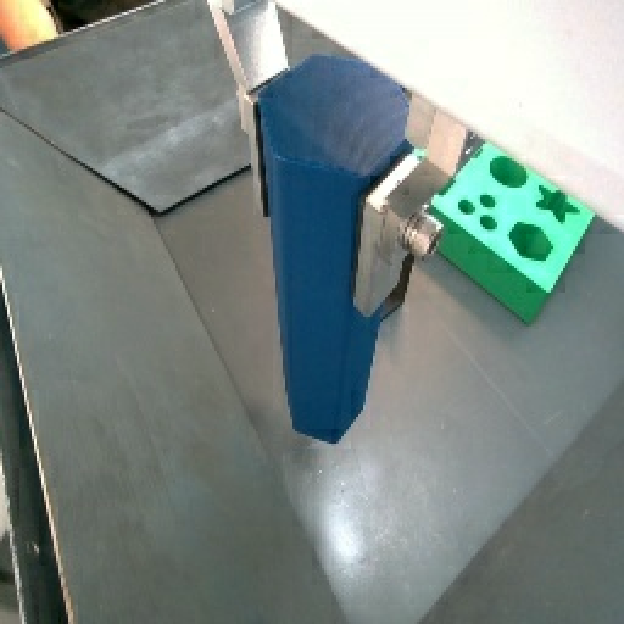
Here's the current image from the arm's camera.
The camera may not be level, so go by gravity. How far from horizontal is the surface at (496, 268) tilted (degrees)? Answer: around 89°
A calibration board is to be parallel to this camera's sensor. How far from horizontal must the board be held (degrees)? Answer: around 36°
